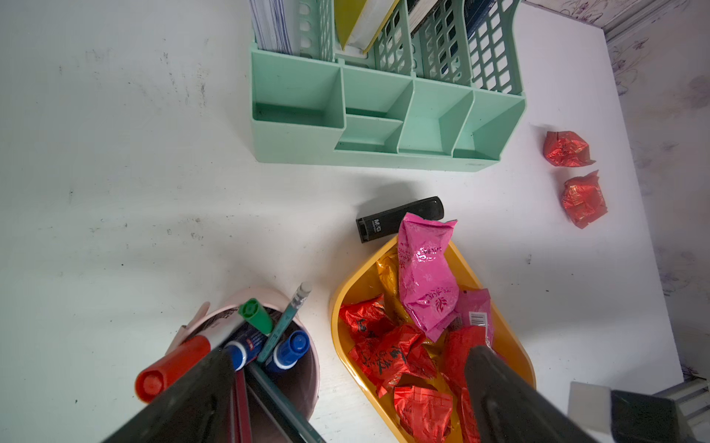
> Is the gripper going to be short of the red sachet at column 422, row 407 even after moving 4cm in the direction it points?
Yes
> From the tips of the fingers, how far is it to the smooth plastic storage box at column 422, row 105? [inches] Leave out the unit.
11.8
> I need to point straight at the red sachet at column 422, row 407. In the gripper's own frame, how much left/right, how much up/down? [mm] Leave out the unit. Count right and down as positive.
(+68, +168)
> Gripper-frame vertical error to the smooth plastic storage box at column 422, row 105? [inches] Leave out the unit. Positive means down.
-2.6
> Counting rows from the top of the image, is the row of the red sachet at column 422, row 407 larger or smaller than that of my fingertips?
Larger
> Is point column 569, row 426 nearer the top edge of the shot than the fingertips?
No
